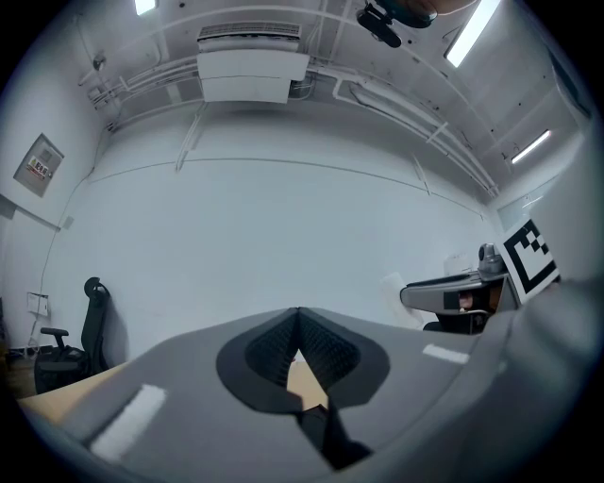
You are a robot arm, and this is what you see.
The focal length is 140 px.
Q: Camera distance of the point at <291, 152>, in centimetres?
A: 109.5 centimetres.
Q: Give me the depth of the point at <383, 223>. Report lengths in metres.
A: 1.032 metres.
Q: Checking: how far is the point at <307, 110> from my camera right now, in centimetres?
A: 141.7 centimetres.
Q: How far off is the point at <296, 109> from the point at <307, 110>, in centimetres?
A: 13.2 centimetres.
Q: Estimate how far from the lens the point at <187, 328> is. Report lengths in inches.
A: 23.3 inches.
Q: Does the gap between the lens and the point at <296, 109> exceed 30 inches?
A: Yes.
